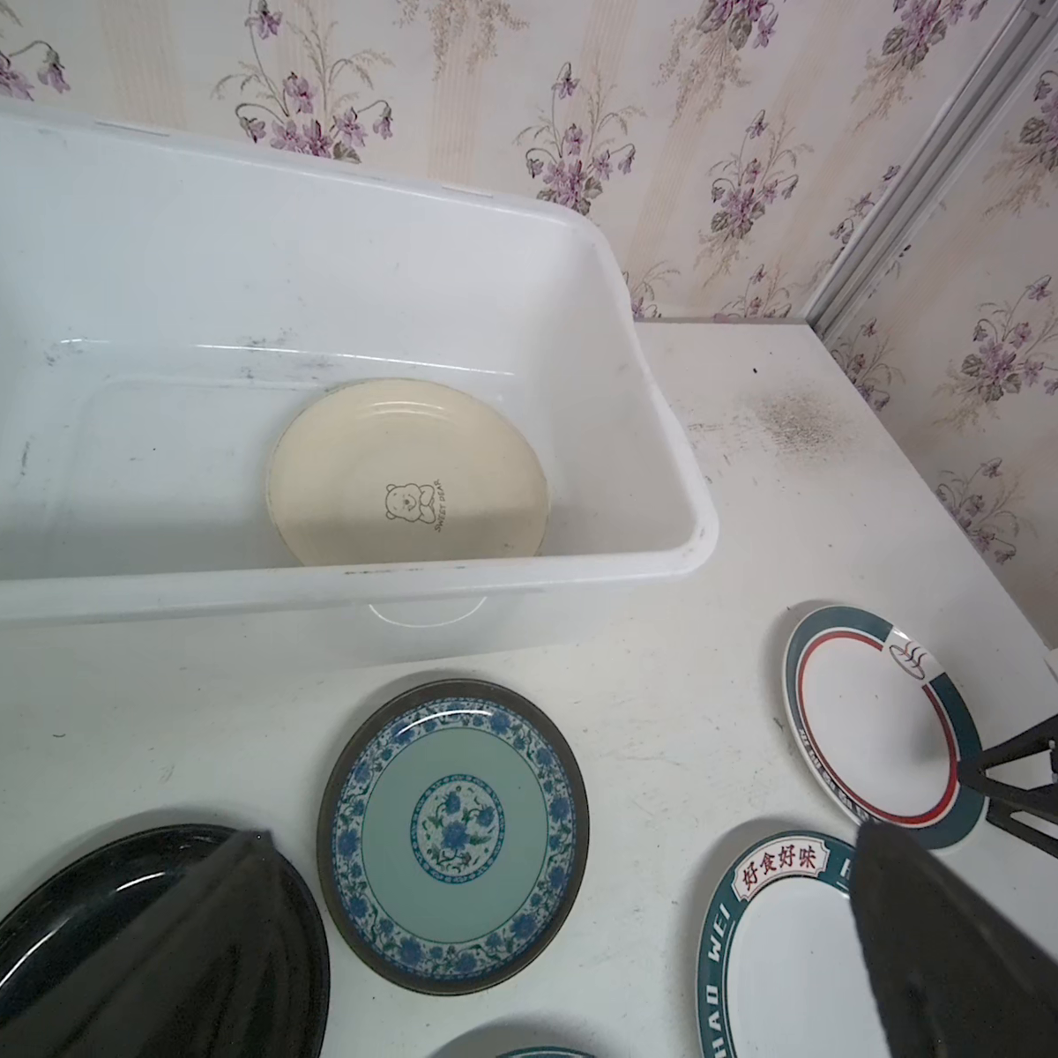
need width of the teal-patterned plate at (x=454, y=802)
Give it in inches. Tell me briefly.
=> Approximately 5.9 inches.
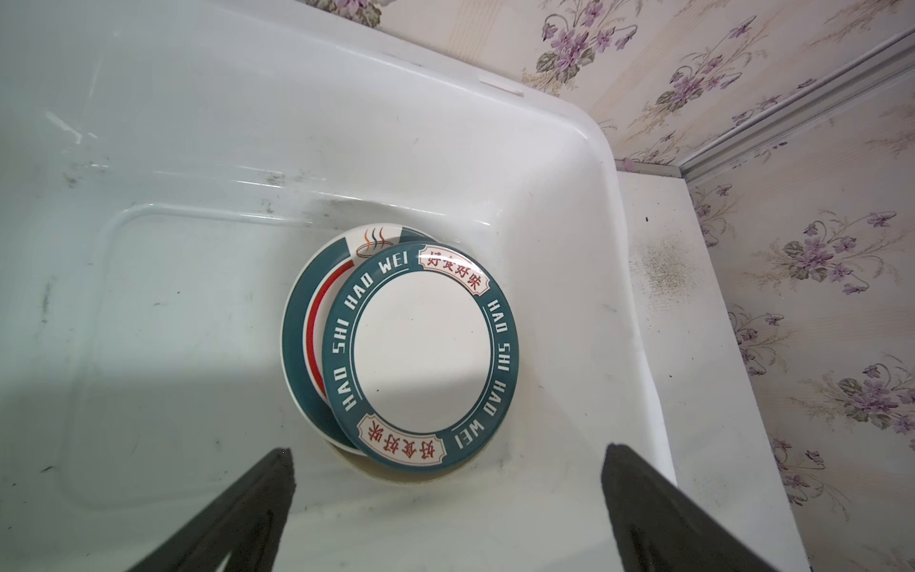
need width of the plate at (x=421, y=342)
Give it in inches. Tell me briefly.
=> Approximately 7.0 inches.
